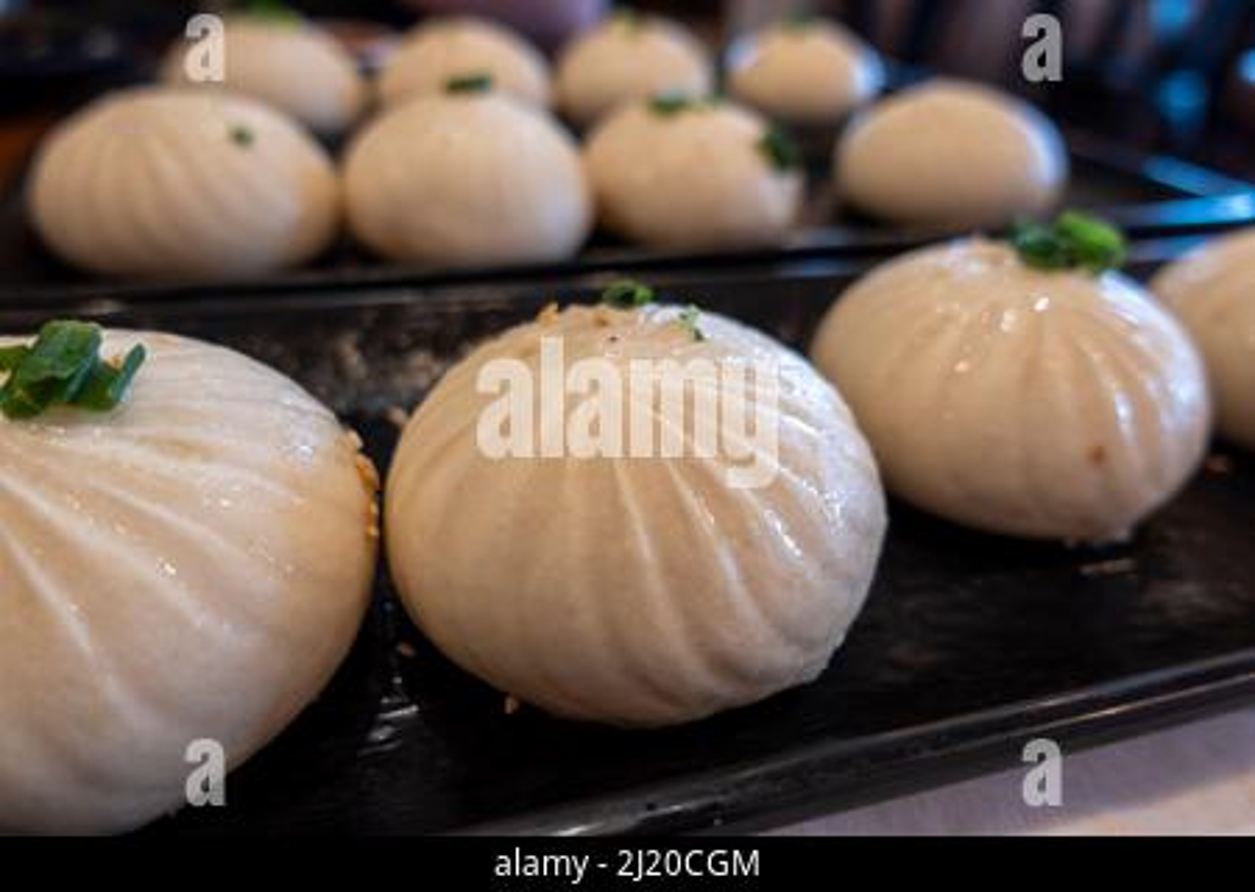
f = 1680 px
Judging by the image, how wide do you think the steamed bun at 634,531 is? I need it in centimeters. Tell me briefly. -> I'd estimate 6.3 centimetres.
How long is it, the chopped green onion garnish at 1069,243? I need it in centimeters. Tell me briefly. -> My estimate is 1.8 centimetres.
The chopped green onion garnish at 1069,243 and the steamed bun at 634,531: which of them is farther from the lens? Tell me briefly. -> That would be the chopped green onion garnish.
